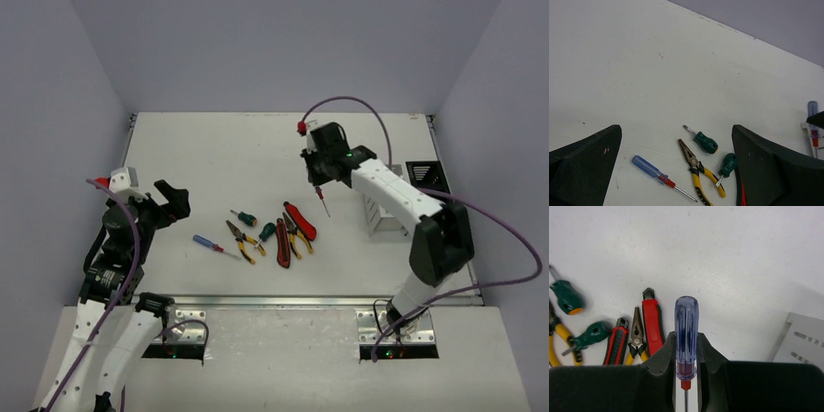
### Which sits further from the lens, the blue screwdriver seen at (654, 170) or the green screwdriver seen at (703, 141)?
green screwdriver

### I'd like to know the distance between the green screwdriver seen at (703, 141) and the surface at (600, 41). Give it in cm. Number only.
35.2

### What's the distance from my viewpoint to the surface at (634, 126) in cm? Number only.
40.1

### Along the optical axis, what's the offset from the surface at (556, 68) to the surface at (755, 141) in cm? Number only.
-28.5

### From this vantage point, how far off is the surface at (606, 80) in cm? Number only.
42.1

